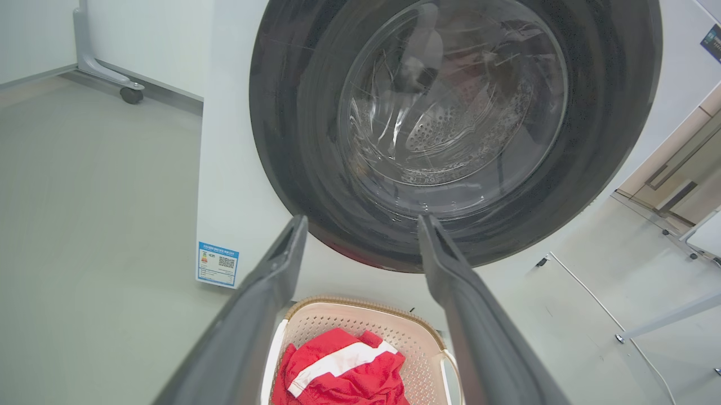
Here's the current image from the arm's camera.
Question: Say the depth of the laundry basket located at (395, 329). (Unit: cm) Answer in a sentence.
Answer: The laundry basket located at (395, 329) lies at roughly 51.8 cm from the camera.

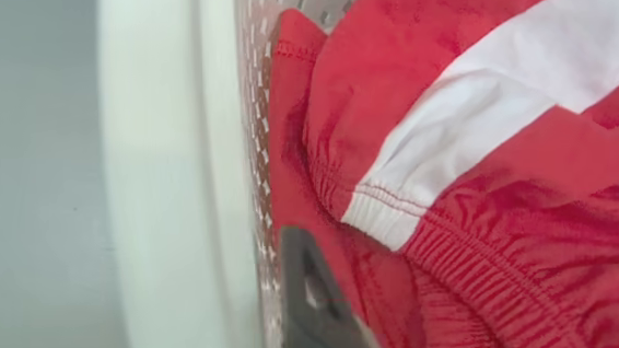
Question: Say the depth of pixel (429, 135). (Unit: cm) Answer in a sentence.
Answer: Pixel (429, 135) lies at roughly 16.5 cm from the camera.

